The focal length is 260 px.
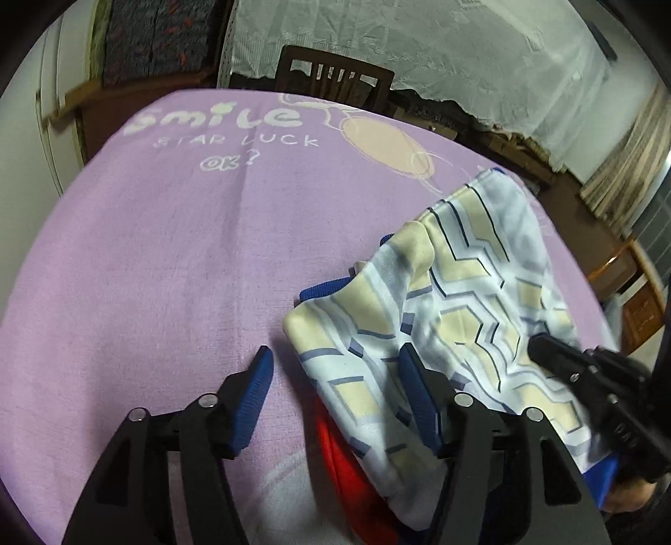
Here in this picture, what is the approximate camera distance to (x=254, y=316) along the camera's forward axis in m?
0.121

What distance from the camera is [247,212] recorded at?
162 mm

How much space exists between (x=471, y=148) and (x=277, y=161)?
126.5 centimetres

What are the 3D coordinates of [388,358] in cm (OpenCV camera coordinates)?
(2.3, 3.2, 10.8)

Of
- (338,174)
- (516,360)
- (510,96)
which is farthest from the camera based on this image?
(510,96)

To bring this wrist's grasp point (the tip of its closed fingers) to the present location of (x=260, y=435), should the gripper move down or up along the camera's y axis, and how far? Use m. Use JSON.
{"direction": "down", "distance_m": 0.027}

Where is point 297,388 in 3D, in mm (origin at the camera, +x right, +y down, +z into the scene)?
(-18, 46, 107)

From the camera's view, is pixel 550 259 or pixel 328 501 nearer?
pixel 328 501

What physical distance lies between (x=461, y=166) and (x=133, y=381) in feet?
1.637

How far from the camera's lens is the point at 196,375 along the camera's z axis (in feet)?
0.313

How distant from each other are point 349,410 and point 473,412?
45 millimetres

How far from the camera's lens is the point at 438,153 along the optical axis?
37.4 cm

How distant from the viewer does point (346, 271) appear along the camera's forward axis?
15.6 centimetres

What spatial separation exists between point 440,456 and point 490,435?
16 mm

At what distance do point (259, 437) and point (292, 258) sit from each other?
99 millimetres

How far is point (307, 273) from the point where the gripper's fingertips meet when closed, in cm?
4.7

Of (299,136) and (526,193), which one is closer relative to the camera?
(299,136)

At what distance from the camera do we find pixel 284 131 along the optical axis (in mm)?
248

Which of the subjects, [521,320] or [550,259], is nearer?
[521,320]

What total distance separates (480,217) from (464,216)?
0.039ft

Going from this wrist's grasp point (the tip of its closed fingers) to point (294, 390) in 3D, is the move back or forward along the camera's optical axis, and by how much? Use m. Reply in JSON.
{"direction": "back", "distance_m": 0.025}

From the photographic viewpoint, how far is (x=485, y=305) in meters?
0.124

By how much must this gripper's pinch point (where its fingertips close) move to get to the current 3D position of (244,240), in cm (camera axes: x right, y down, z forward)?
(-5.5, -6.1, 1.7)

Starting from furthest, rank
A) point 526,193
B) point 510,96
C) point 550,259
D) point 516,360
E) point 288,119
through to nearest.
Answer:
point 510,96, point 526,193, point 550,259, point 288,119, point 516,360

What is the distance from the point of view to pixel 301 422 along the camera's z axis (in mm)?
98

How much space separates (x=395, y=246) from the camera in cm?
10.4

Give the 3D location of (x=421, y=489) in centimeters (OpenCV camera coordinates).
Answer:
(3.3, 8.1, 7.4)
